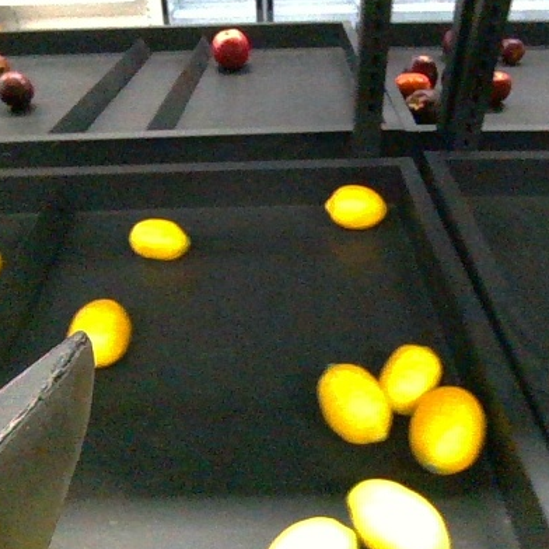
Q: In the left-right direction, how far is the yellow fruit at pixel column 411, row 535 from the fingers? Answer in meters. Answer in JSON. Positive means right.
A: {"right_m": 0.096}
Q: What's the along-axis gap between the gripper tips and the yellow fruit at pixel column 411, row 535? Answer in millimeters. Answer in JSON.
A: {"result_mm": 179}
